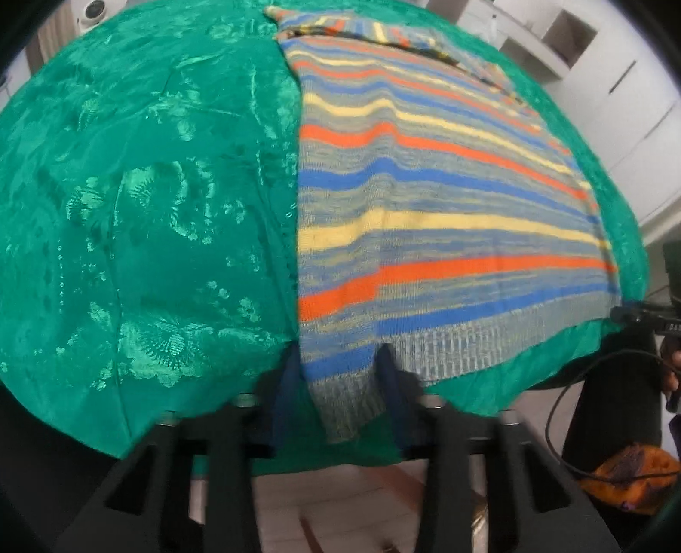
in the picture how much farther away the surface at (451,109) is than the surface at (361,253)
Use cm. Number only.
Answer:
5.5
How far is the surface at (460,96) from me, looking through this camera in cm? Number only.
Answer:
19.7
Which object, the surface at (219,110) or the surface at (257,70), has more distance to the camera?
Answer:
surface at (257,70)
Is the surface at (332,146) in excess of 9 centimetres from the lens? Answer yes or no.
Answer:
yes
please estimate depth for the surface at (305,74)
Use cm. Number only.
Answer:
14.7
